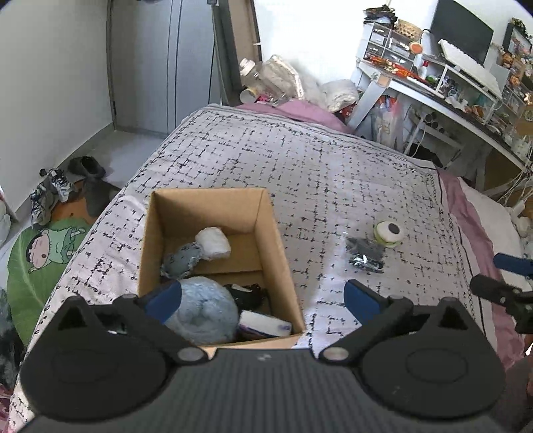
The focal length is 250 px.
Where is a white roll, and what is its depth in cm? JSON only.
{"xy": [215, 243], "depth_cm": 33.4}
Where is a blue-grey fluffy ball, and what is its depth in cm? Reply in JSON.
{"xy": [203, 313], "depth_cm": 24.1}
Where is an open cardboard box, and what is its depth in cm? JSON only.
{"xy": [266, 226], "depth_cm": 32.3}
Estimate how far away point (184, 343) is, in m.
0.06
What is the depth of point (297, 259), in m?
0.38
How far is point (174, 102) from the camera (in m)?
1.26
